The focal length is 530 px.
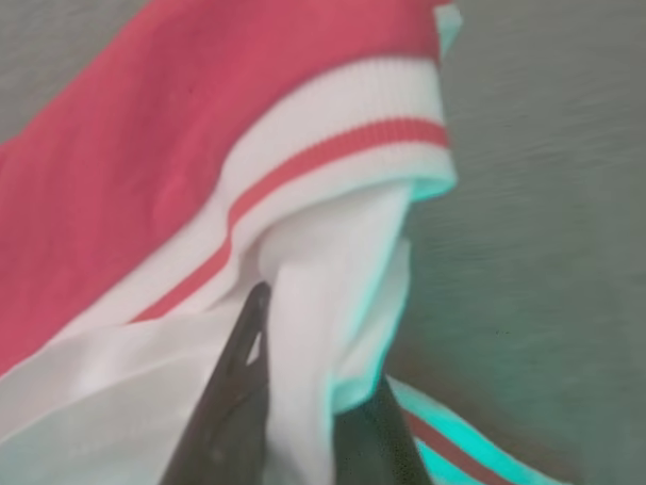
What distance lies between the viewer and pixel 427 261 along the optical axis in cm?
14.4

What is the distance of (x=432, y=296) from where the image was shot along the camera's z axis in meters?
0.143

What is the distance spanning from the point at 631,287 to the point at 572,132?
0.044 m

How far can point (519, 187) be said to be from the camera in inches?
5.75

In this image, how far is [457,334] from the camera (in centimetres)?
14.1

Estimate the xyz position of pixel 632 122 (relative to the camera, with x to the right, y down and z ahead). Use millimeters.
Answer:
(84, -33, 148)

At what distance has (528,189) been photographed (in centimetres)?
14.6

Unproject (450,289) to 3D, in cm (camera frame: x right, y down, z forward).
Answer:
(3.4, 1.3, 14.3)

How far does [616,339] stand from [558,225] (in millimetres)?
33

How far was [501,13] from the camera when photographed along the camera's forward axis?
154 millimetres

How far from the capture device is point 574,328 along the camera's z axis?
14.1 cm

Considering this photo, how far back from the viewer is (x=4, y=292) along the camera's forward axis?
14.5cm

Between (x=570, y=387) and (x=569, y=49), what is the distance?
0.093 m

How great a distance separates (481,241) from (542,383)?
0.040 metres

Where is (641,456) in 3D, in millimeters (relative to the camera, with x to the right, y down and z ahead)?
(81, 55, 136)

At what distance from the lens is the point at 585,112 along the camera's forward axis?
149 millimetres
